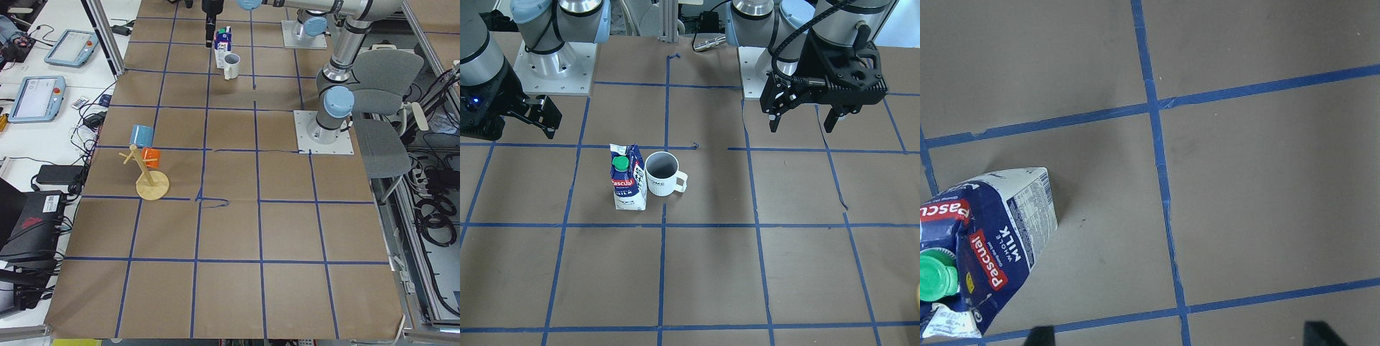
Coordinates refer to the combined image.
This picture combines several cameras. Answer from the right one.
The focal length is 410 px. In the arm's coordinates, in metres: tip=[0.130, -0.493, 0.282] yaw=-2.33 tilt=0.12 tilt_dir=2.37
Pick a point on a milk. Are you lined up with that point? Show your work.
Milk: at (987, 254)
Where the gripper would land: (1158, 185)
Gap right in the picture ≈ -0.127 m
Gap up in the picture ≈ -0.016 m
Picture right, in the arm's axes = (cos(yaw), sin(yaw)) = (cos(-2.33), sin(-2.33)) = (-0.688, -0.725)
Picture up, in the arm's axes = (-sin(yaw), cos(yaw)) = (0.725, -0.688)
Move = gap right × picture right + gap up × picture up = -0.127 × (-0.688, -0.725) + (-0.016) × (0.725, -0.688) = (0.076, 0.103) m
New position = tip + move = (0.130, -0.493) + (0.076, 0.103) = (0.206, -0.390) m
Length of the move = √(0.076² + 0.103²) = 0.128 m
Lined up (within 0.02 m)? 0.128 ≥ 0.02, so no
